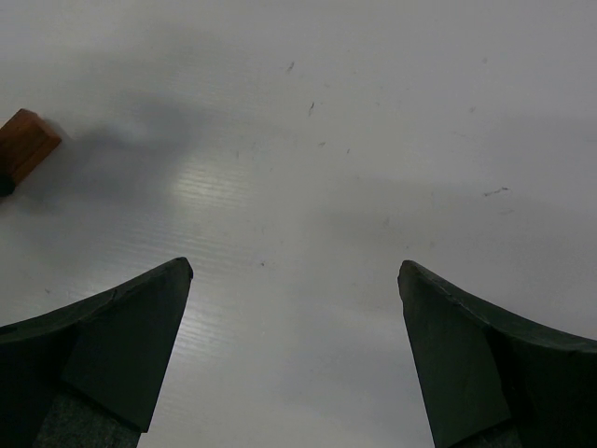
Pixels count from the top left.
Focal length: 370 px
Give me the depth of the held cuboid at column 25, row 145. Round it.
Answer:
Measured from the camera, the held cuboid at column 25, row 145 is 27 centimeters away.
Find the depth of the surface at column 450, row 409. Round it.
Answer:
Looking through the camera, the surface at column 450, row 409 is about 10 centimeters away.
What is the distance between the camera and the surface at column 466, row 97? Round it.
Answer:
From the viewpoint of this photo, the surface at column 466, row 97 is 27 centimeters away.
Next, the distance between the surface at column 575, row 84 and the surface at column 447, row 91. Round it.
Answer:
A string stretched from the surface at column 575, row 84 to the surface at column 447, row 91 would measure 10 centimeters.
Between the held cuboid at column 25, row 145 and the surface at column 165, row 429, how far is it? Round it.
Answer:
The held cuboid at column 25, row 145 lies at a distance from the surface at column 165, row 429 of about 23 centimeters.
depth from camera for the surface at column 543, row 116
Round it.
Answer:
The surface at column 543, row 116 is at a depth of 27 centimeters.
